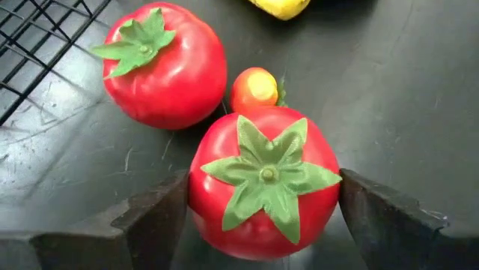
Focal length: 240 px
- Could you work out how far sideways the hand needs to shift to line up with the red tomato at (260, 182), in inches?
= left 0.1
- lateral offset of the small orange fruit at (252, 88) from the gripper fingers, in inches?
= left 0.2
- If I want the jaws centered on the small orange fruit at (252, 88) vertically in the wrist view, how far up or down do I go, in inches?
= up 1.4
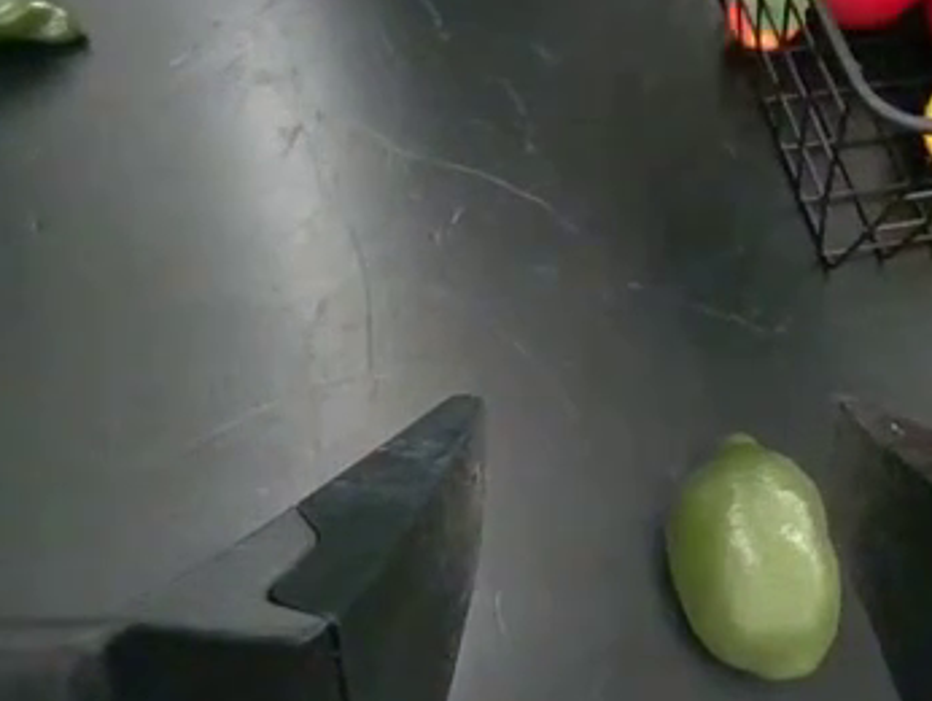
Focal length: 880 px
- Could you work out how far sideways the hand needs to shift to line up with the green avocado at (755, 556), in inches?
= right 1.5
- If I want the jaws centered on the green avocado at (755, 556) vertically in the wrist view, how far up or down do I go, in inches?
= down 4.5
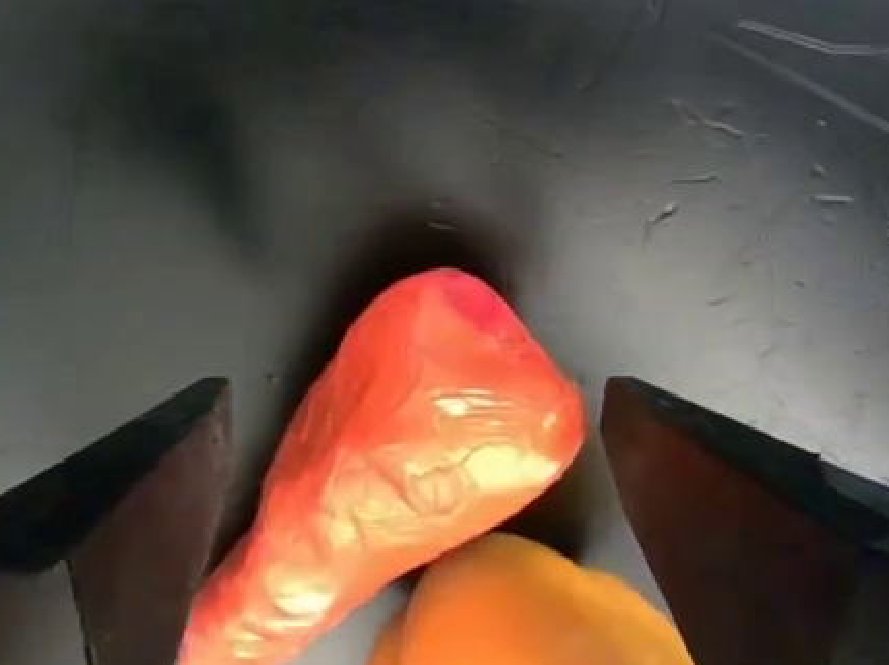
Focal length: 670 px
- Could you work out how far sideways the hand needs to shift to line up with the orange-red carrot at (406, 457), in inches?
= left 0.2
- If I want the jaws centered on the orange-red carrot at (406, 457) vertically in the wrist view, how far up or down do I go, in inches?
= down 0.1
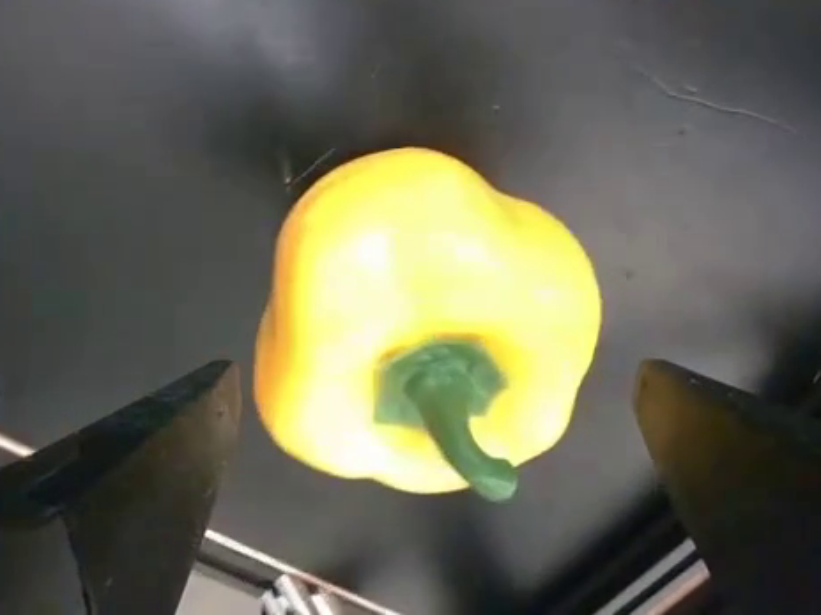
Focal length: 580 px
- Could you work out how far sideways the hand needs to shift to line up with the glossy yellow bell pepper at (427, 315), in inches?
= left 0.2
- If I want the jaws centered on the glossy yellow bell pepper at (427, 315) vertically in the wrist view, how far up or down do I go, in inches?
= up 0.5
